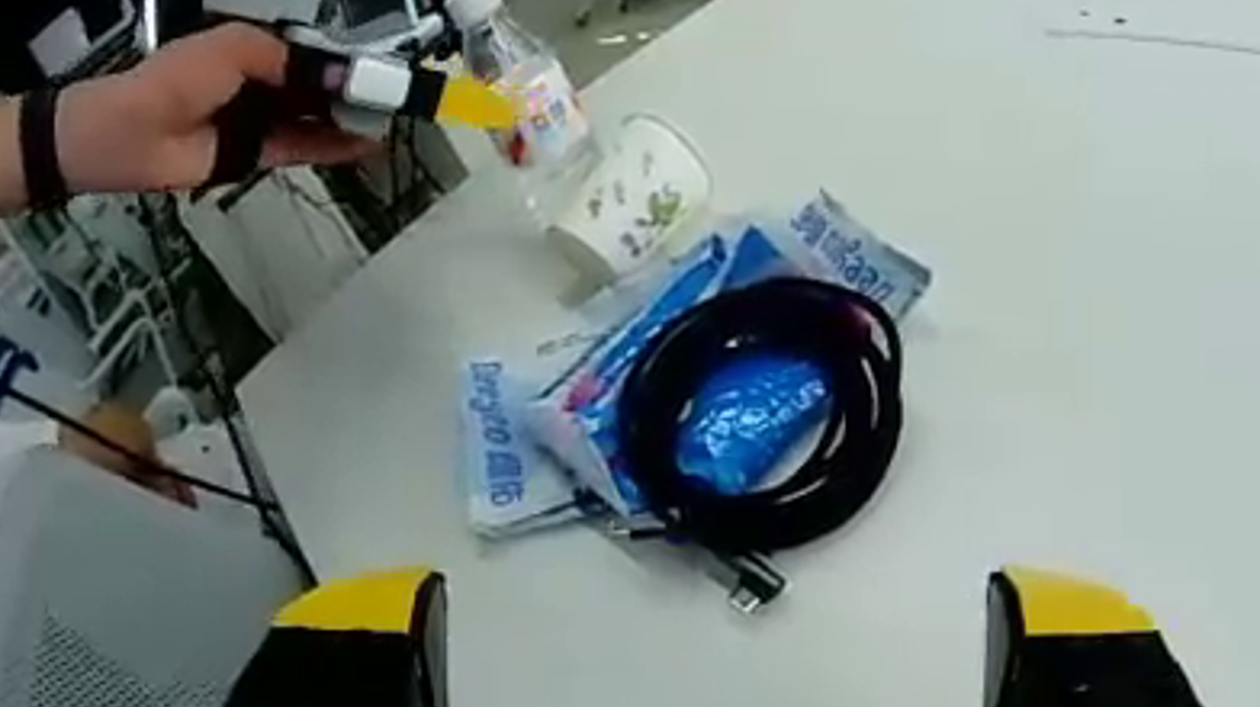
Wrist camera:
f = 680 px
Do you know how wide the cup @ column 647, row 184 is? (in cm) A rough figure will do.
About 5 centimetres, judging by the image.
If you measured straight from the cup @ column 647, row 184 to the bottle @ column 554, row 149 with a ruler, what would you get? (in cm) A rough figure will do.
About 8 centimetres, straight-line.
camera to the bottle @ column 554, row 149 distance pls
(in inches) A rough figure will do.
Approximately 16 inches.
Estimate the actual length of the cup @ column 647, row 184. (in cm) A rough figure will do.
Roughly 9 centimetres.
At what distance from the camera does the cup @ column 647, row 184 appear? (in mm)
Around 355 millimetres.
